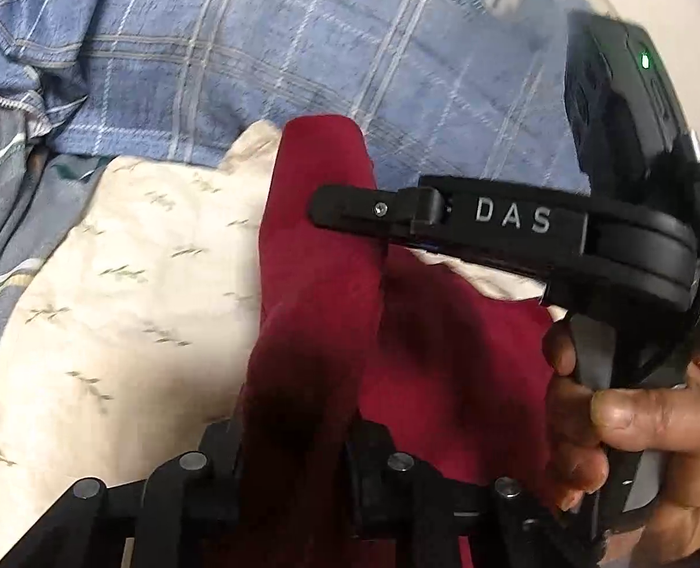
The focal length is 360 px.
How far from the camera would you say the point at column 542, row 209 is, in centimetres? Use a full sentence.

The point at column 542, row 209 is at a depth of 7.1 cm.

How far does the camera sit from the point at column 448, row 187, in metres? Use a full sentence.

The camera sees the point at column 448, row 187 at a depth of 0.084 m.

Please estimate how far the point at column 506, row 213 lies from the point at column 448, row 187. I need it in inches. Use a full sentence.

The direct distance between the point at column 506, row 213 and the point at column 448, row 187 works out to 0.6 in.

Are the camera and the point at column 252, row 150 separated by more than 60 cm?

no

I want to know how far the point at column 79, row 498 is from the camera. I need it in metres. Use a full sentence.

In camera coordinates, the point at column 79, row 498 has a depth of 0.052 m.

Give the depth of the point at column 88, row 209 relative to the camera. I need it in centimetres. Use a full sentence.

The point at column 88, row 209 sits 18.7 cm from the camera.

